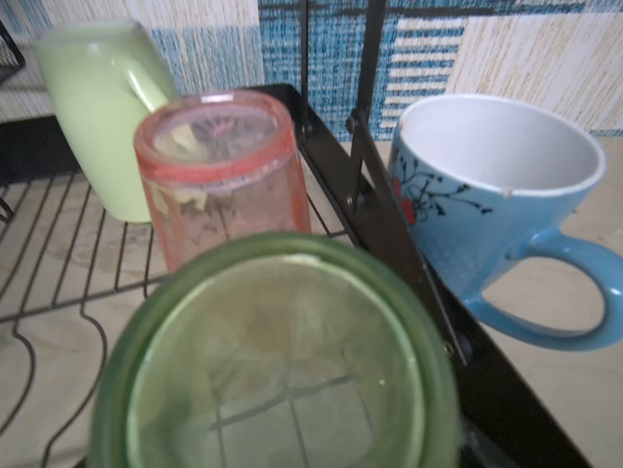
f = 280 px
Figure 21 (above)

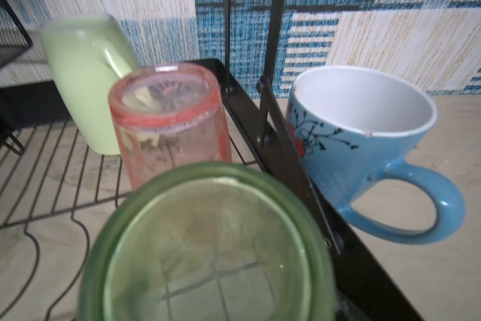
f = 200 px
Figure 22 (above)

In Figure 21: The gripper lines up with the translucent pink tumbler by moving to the left.
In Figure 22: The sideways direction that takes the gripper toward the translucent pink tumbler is left.
